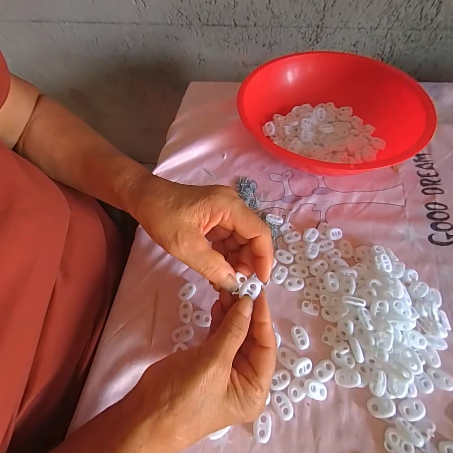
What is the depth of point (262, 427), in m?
0.238
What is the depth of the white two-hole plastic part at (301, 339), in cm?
28.0
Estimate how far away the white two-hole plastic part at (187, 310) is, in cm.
29.8
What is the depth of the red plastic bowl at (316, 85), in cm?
40.8
